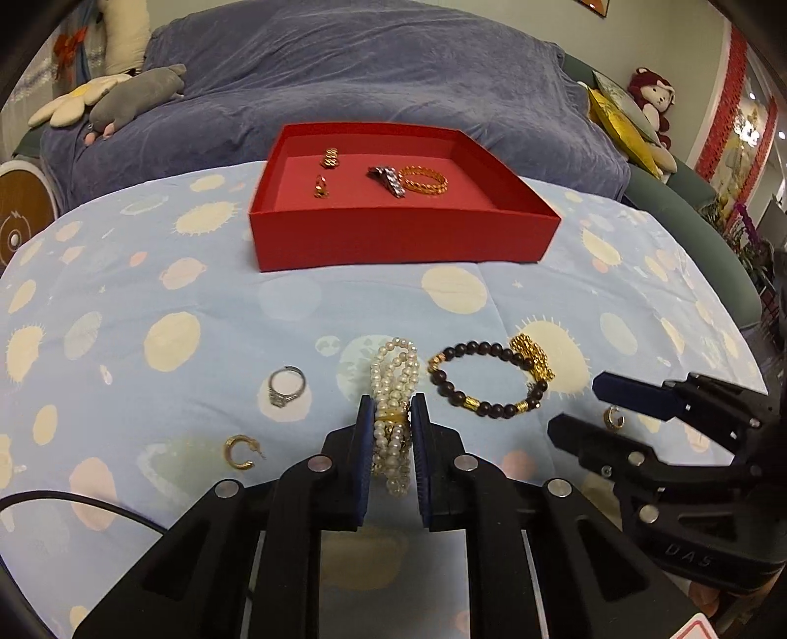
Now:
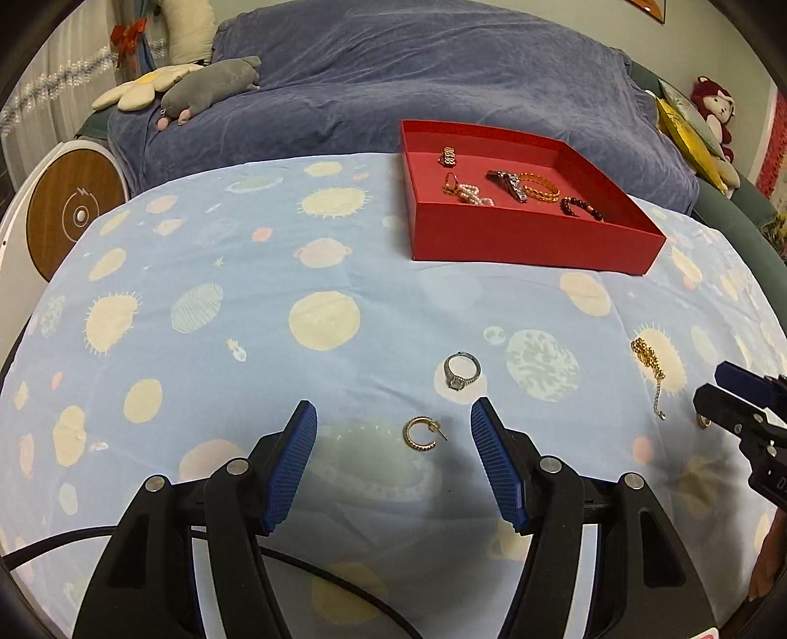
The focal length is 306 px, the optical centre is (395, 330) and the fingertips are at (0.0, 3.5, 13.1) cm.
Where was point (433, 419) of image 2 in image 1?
[252, 438]
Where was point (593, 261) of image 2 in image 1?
[471, 252]
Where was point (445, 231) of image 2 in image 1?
[288, 238]
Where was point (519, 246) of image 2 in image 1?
[376, 245]
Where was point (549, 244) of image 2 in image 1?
[414, 239]
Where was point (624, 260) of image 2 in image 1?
[511, 247]
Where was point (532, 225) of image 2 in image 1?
[391, 221]
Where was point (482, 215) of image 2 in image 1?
[328, 217]
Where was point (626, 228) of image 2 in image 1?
[511, 213]
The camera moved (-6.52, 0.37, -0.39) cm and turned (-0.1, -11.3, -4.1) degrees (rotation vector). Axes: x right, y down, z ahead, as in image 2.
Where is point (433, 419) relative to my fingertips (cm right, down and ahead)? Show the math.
In image 1: (252, 438)
Lens distortion: too large to triangulate
Depth ~ 14.6 cm
Right of the camera ~ 1.9 cm
Down from the camera ~ 4.4 cm
Offset = (right, down, depth) - fingertips = (1.9, 4.4, 14.6) - (0.0, 3.5, 13.1) = (1.9, 0.9, 1.5) cm
Between the fingers? maybe
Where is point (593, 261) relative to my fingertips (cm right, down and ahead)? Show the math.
In image 1: (471, 252)
Lens distortion: too large to triangulate
Depth ~ 21.6 cm
Right of the camera ~ 16.9 cm
Down from the camera ~ -5.9 cm
Offset = (right, down, depth) - fingertips = (16.9, -5.9, 21.6) - (0.0, 3.5, 13.1) = (16.9, -9.4, 8.5) cm
Between the fingers? no
